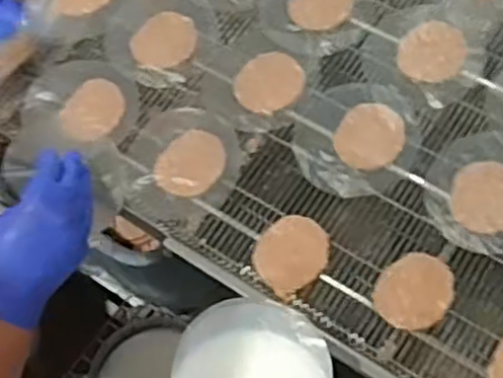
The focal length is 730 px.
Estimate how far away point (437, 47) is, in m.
0.74
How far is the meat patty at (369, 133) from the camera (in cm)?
71.3
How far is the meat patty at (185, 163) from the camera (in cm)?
71.5
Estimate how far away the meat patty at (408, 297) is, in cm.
64.7
